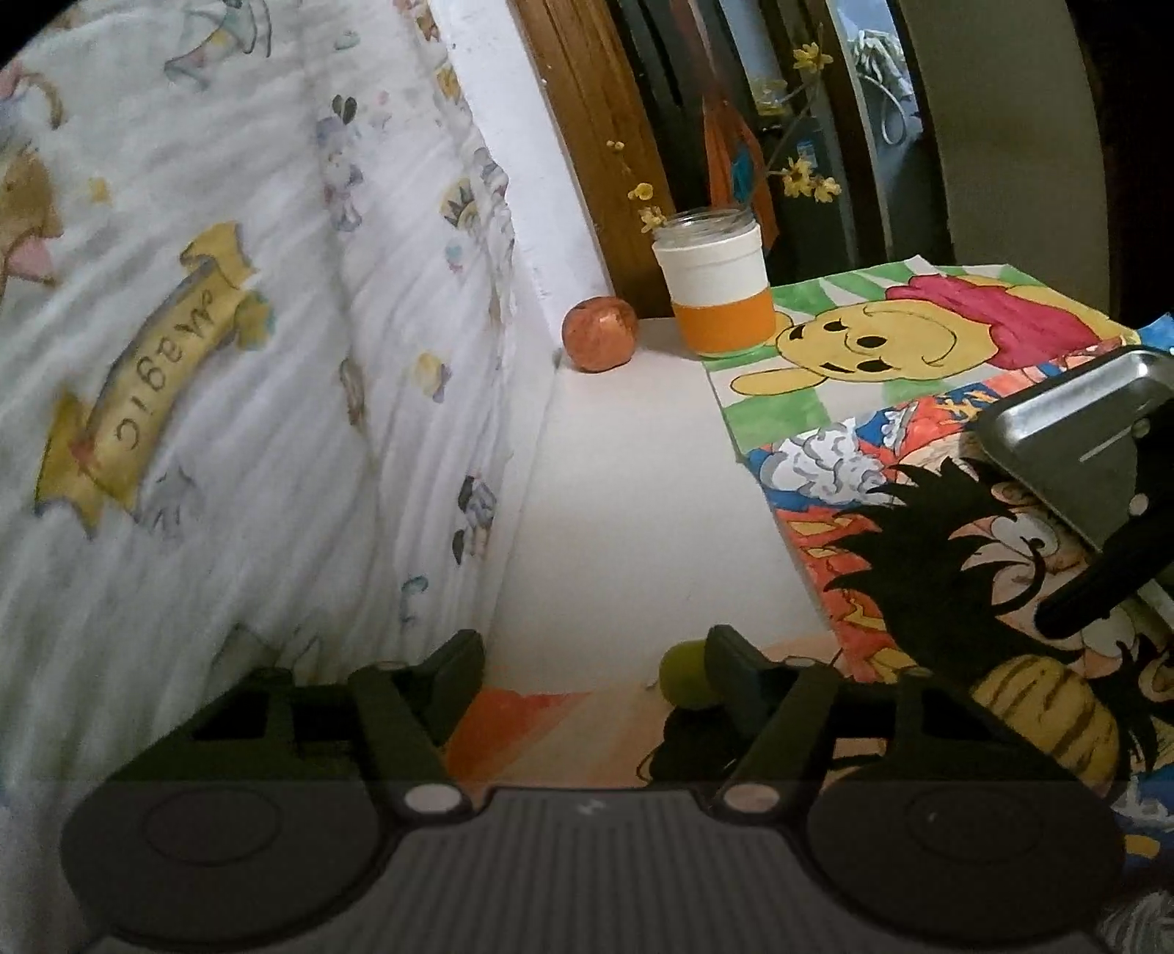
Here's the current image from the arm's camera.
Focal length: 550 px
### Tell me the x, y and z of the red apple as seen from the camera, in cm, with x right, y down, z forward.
(0.5, -13.8, 41.9)

